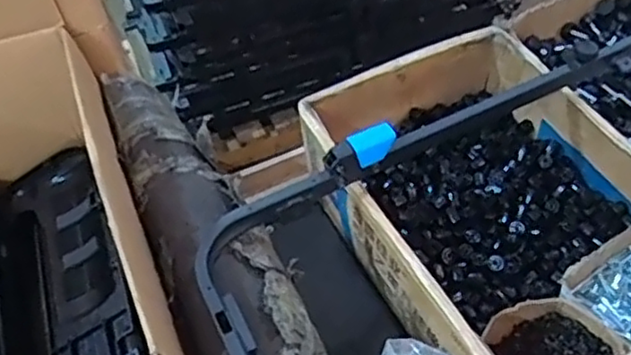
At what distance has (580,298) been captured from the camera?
836mm

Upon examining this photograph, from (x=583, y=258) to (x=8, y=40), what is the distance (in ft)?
2.630

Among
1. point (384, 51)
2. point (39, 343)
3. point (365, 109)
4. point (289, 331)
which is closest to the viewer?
point (289, 331)

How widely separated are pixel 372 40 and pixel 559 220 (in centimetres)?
123.8

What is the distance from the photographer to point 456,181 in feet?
3.128

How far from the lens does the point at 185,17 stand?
5.352 feet

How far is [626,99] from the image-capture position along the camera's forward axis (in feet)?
3.500

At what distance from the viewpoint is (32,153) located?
1.041 m

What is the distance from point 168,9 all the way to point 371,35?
0.638m

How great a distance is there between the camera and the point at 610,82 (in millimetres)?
1082

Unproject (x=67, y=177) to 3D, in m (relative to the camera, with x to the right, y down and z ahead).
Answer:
(-0.355, 0.001, 1.022)

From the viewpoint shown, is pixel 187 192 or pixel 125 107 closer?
pixel 187 192

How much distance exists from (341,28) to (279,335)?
1.434 meters

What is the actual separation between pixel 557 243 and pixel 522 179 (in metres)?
0.113

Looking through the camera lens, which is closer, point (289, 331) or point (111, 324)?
point (289, 331)

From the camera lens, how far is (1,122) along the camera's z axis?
1.005 metres

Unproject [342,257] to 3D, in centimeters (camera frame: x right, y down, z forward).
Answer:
(4.2, 12.1, 102.1)

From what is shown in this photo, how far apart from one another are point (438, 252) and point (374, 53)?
50.97 inches

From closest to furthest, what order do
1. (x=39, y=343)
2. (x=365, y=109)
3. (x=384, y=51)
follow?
(x=39, y=343) < (x=365, y=109) < (x=384, y=51)

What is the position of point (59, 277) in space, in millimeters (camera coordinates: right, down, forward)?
(-333, 131, 927)

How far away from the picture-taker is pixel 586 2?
1188mm

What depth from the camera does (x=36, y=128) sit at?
1.022m

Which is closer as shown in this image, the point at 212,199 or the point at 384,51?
the point at 212,199
